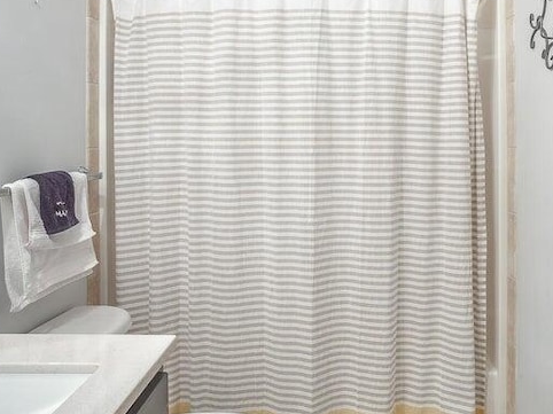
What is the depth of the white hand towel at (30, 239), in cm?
148.7
